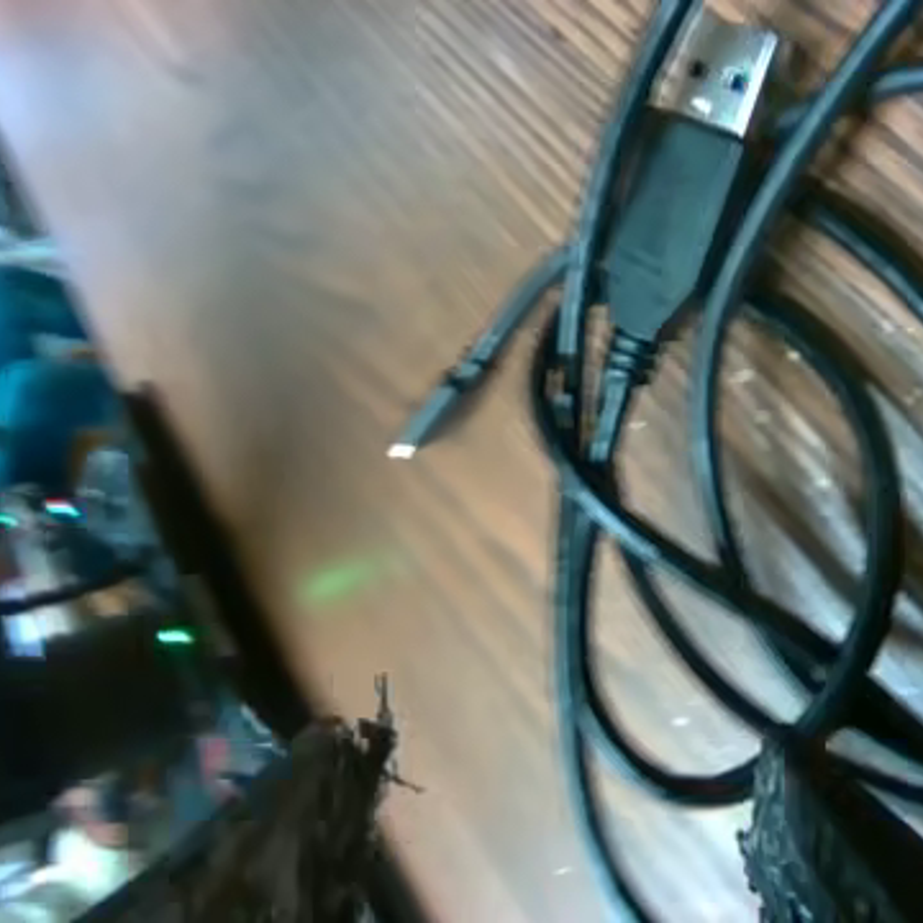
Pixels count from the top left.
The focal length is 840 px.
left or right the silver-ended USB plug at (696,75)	Right.
